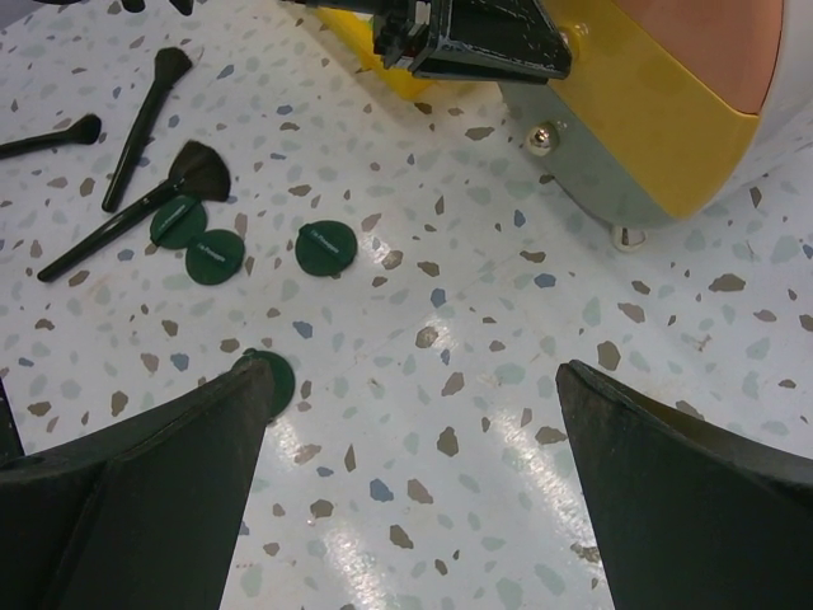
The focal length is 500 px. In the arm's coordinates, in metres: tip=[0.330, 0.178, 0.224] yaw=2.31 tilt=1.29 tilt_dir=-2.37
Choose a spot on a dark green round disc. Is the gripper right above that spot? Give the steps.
Dark green round disc: pixel (325, 242)
Spot straight below the gripper: (456, 459)
Gap right in the picture ~ -0.098 m
Gap up in the picture ~ 0.169 m
Picture right, in the arm's axes = (cos(yaw), sin(yaw)) = (cos(2.31), sin(2.31)) = (-0.674, 0.739)
Picture up, in the arm's axes = (-sin(yaw), cos(yaw)) = (-0.739, -0.674)
Move = gap right * picture right + gap up * picture up = -0.098 * (-0.674, 0.739) + 0.169 * (-0.739, -0.674) = (-0.059, -0.186) m
Target = tip + move = (0.330, 0.178) + (-0.059, -0.186) = (0.271, -0.008) m
Distance to move = sqrt((-0.059)**2 + (-0.186)**2) = 0.195 m
Lined up (within 0.02 m)? 0.195 >= 0.02, so no
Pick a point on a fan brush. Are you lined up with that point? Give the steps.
Fan brush: pixel (198, 172)
Spot straight below the gripper: (456, 459)
Gap right in the picture ~ -0.220 m
Gap up in the picture ~ 0.250 m
Picture right, in the arm's axes = (cos(yaw), sin(yaw)) = (cos(2.31), sin(2.31)) = (-0.674, 0.739)
Picture up, in the arm's axes = (-sin(yaw), cos(yaw)) = (-0.739, -0.674)
Move = gap right * picture right + gap up * picture up = -0.220 * (-0.674, 0.739) + 0.250 * (-0.739, -0.674) = (-0.036, -0.331) m
Target = tip + move = (0.330, 0.178) + (-0.036, -0.331) = (0.294, -0.153) m
Distance to move = sqrt((-0.036)**2 + (-0.331)**2) = 0.333 m
Lined up (within 0.02 m)? 0.333 >= 0.02, so no
